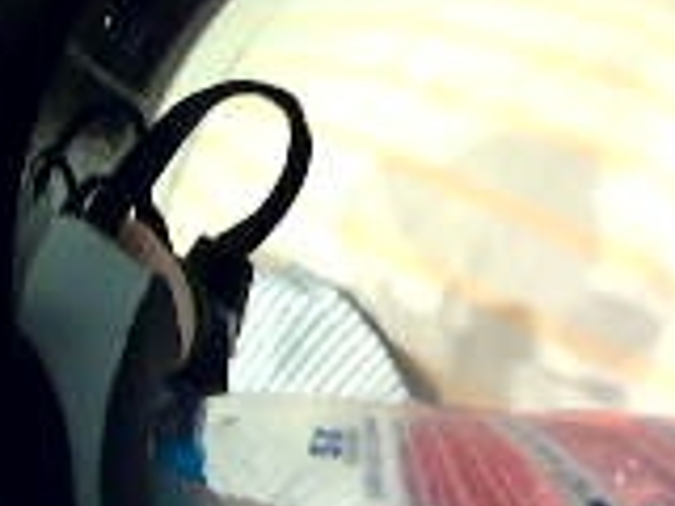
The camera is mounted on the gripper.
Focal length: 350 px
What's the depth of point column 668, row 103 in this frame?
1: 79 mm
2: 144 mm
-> 2
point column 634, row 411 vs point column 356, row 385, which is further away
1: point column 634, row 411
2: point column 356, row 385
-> 2
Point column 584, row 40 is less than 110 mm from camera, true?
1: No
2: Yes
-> 1
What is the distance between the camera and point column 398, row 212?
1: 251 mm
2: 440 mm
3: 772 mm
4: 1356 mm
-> 1
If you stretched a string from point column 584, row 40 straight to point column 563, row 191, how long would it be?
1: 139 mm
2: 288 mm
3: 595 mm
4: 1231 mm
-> 1
